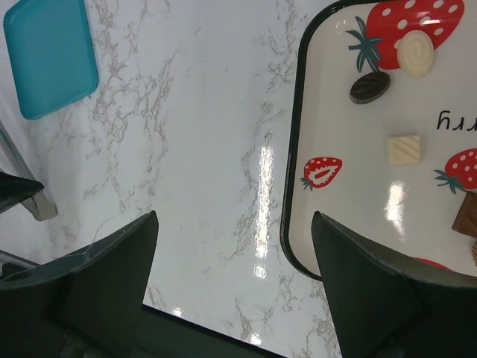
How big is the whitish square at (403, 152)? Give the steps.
Physical size ≈ 2.6 cm
Endpoints: (402, 135), (405, 164)
Apparent size = √((405 - 402)² + (164 - 135)²) = 29 px
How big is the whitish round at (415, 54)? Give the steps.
Physical size ≈ 3.7 cm
Endpoints: (415, 30), (415, 77)
Apparent size = 77 - 30 = 47 px
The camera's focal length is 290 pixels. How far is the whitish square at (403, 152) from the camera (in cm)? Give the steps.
Distance = focal length × physical size / apparent size = 290 × 2.6 / 29 = 26.0 cm
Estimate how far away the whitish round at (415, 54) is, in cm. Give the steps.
Distance = focal length × physical size / apparent size = 290 × 3.7 / 47 = 22.8 cm
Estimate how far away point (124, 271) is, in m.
0.105
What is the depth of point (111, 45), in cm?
40.5
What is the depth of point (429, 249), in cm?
26.0
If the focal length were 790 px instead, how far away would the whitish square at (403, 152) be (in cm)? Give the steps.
Distance = focal length × physical size / apparent size = 790 × 2.6 / 29 = 70.8 cm
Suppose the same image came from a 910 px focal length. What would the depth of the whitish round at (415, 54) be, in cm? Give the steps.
Distance = focal length × physical size / apparent size = 910 × 3.7 / 47 = 71.6 cm
